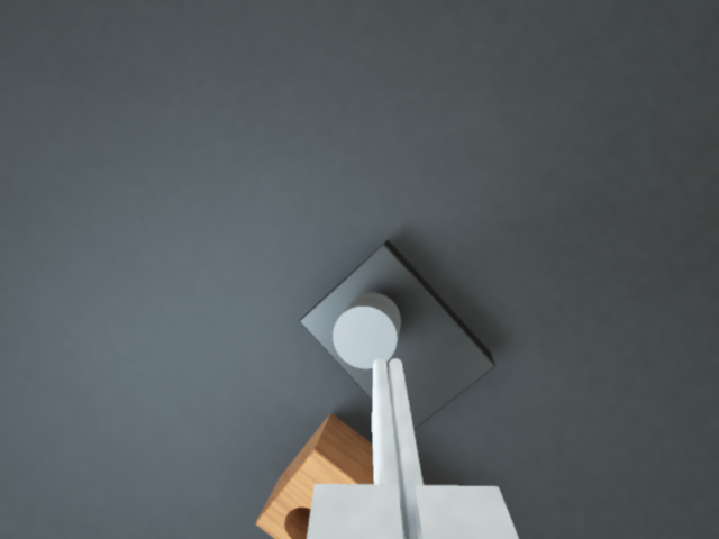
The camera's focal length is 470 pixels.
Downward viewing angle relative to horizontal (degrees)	78
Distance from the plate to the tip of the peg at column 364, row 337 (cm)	2
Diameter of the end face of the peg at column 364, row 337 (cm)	2
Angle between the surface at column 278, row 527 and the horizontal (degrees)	1
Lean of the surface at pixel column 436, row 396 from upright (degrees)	90
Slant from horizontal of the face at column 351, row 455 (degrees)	90
